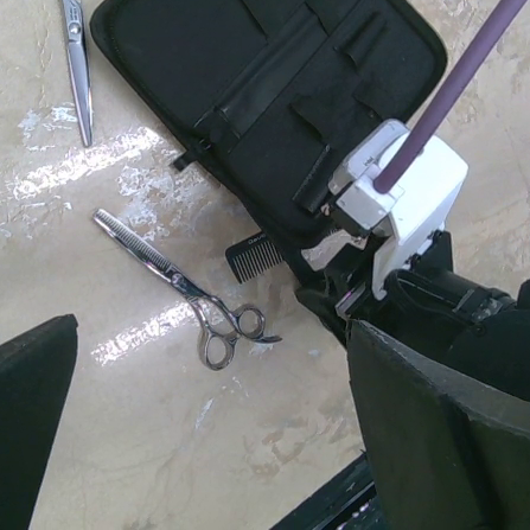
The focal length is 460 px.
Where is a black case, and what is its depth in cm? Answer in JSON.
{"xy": [270, 64], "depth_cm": 33.3}
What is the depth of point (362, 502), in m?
0.402
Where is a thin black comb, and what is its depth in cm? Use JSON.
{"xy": [253, 256], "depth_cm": 34.8}
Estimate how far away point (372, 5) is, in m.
0.371
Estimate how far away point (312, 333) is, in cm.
37.4
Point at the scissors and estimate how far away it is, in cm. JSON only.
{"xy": [197, 298], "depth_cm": 33.0}
